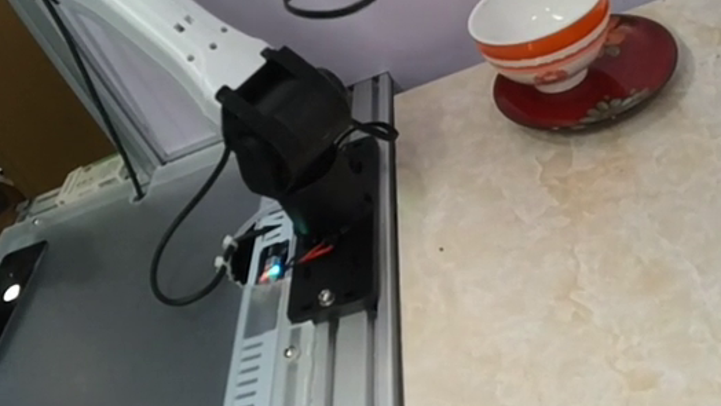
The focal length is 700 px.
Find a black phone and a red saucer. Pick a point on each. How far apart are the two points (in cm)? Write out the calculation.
Black phone: at (17, 267), depth: about 71.0 cm
Red saucer: at (635, 65), depth: about 57.7 cm
Gap in the image plane: about 66.6 cm
Depth gap = 71.0 - 57.7 = 13.3 cm
Distance = sqrt(gap in the image plane^2 + depth gap^2) = sqrt(66.6^2 + 13.3^2) = 67.9 cm
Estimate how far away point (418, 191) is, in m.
0.571
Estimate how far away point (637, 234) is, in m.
0.449
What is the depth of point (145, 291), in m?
0.601
